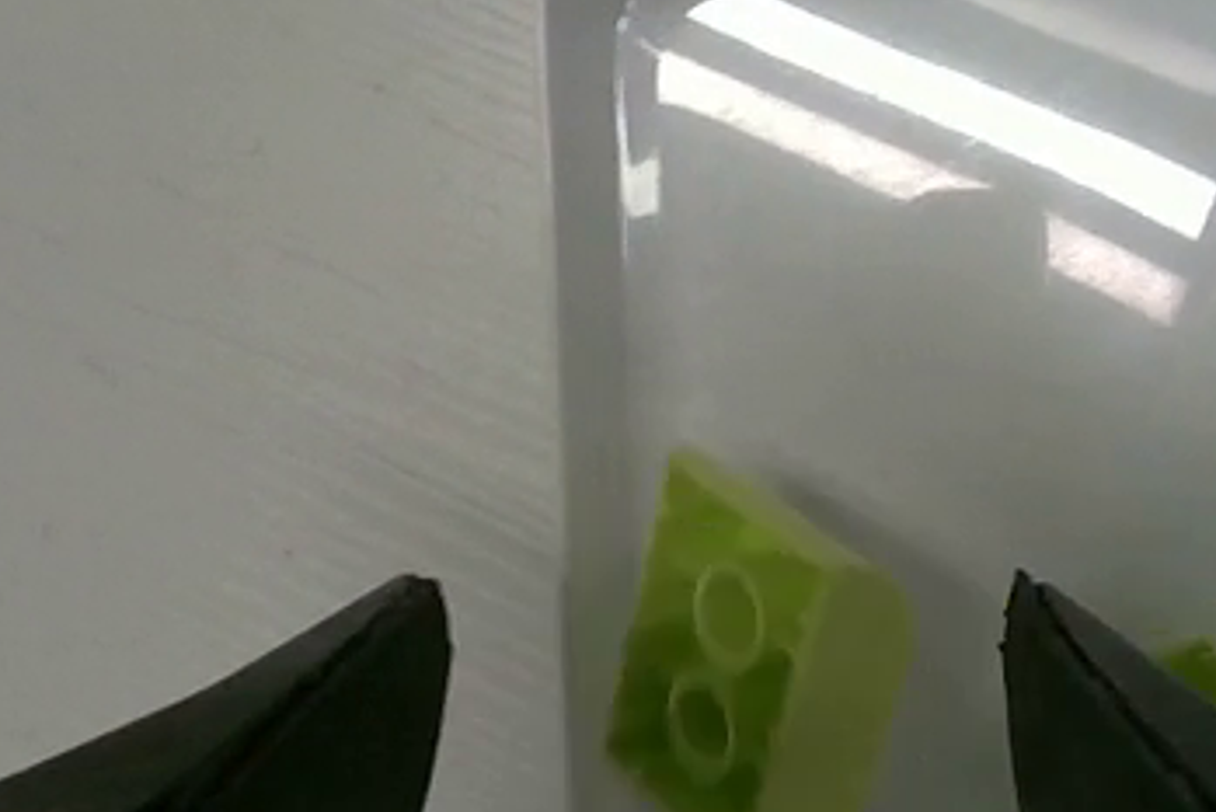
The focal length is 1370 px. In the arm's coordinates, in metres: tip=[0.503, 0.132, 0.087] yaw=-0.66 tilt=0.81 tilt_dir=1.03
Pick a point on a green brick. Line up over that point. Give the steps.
Green brick: at (768, 646)
Where the gripper would land: (753, 576)
Error right in the picture ~ 0.002 m
Error up in the picture ~ -0.009 m
Picture right, in the arm's axes = (cos(yaw), sin(yaw)) = (cos(-0.66), sin(-0.66)) = (0.790, -0.613)
Picture up, in the arm's axes = (-sin(yaw), cos(yaw)) = (0.613, 0.790)
Move = error right * picture right + error up * picture up = 0.002 * (0.790, -0.613) + (-0.009) * (0.613, 0.790) = (-0.004, -0.008) m
Target = tip + move = (0.503, 0.132) + (-0.004, -0.008) = (0.499, 0.124) m
Distance to move = sqrt((-0.004)**2 + (-0.008)**2) = 0.009 m
Lined up before moving (within 0.02 m)? 0.009 < 0.02, so yes
